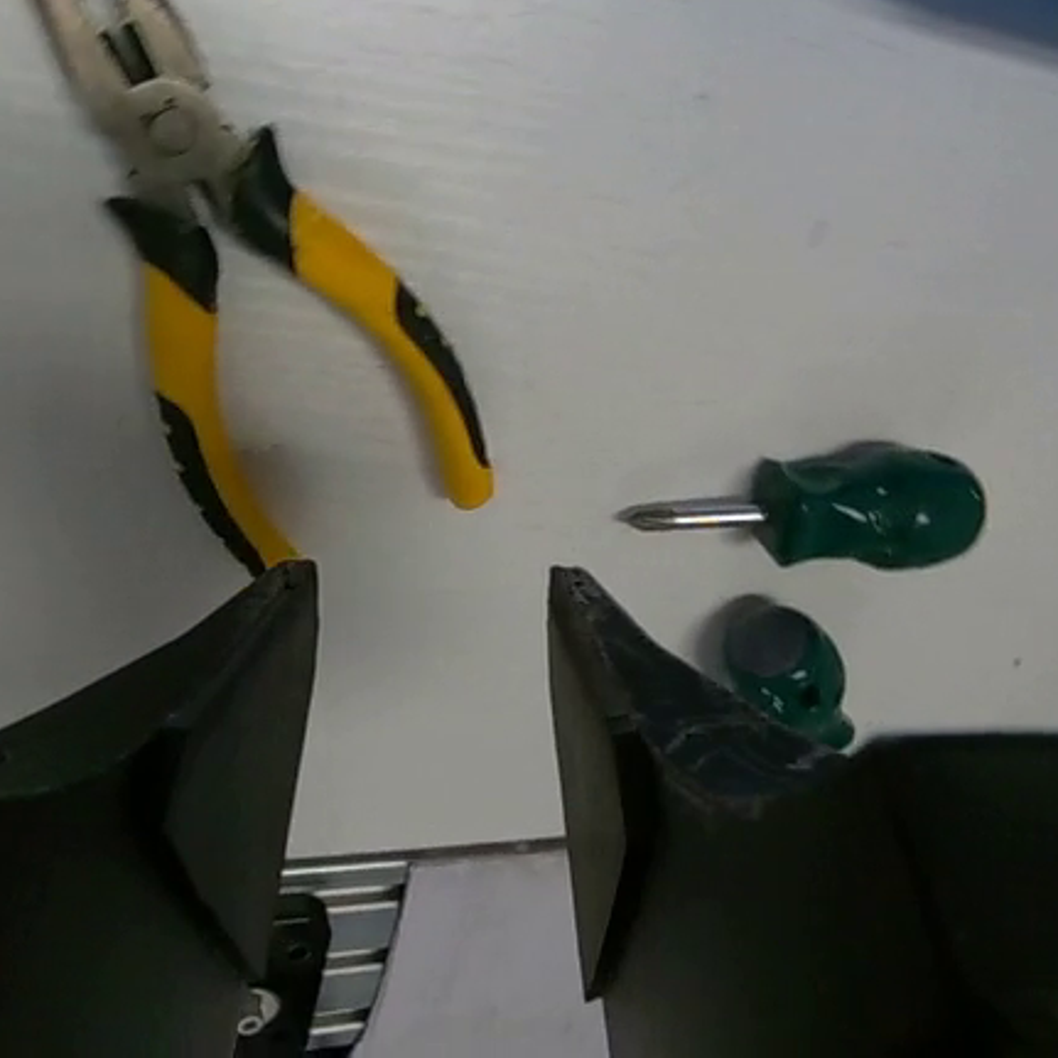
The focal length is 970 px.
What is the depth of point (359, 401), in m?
0.224
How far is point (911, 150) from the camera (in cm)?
23.6
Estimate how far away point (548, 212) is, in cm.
21.6
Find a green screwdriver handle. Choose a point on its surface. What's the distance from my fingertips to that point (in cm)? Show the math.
Where the fingertips would meet: at (430, 586), depth ≈ 14.9 cm
Green screwdriver handle: at (894, 506), depth ≈ 25.3 cm
Ahead = object depth - fingertip depth = 25.3 - 14.9 = 10.4 cm
Right of the fingertips ≈ 11.8 cm
Down from the fingertips ≈ -0.9 cm
Straight-line distance = √(ahead² + right² + down²) = √(10.4² + 11.8² + (-0.9)²) = 15.8 cm
